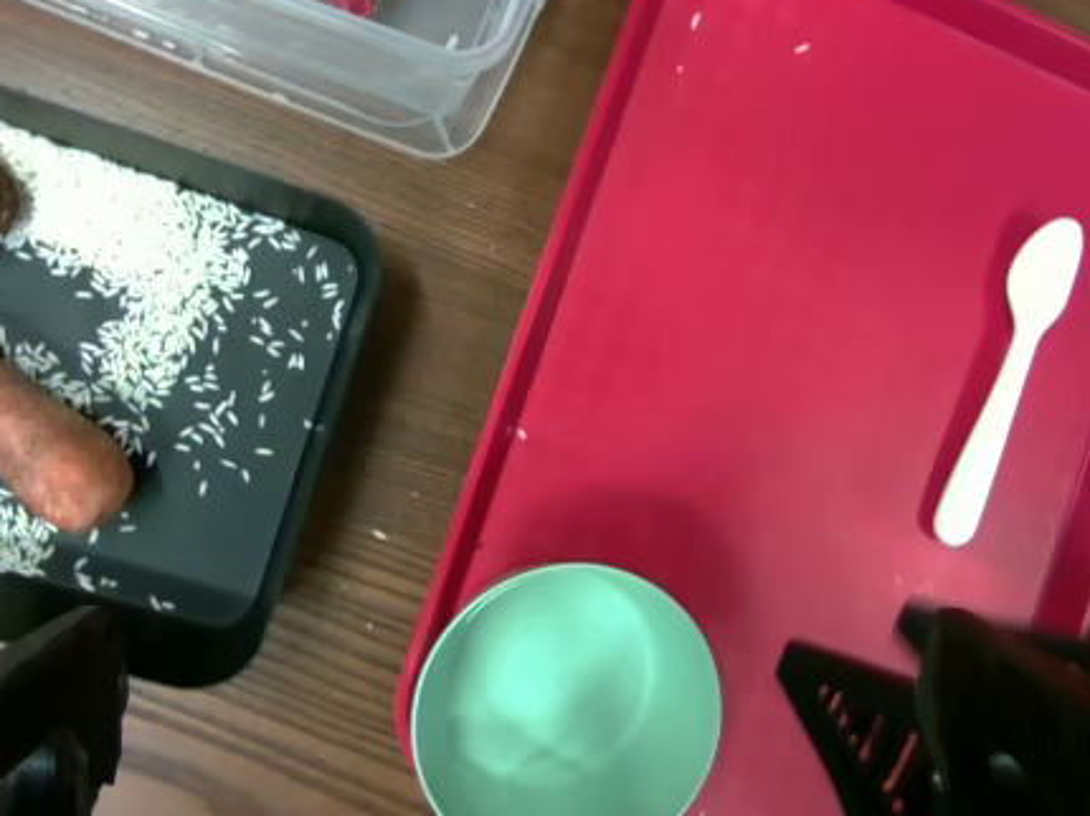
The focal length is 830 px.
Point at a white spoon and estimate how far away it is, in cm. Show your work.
Location: (1005, 381)
Edge pixels: (951, 546), (1060, 219)
Size in the image = √((1060 - 951)² + (546 - 219)²) = 345 px
Actual size ≈ 16.0 cm
Distance from the camera = focal length × actual size / size in the image = 830 × 16.0 / 345 = 38.5 cm
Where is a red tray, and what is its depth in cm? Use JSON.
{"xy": [591, 449], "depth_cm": 35.5}
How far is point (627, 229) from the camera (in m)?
0.36
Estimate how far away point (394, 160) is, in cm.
34.2
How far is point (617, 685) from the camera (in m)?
0.35
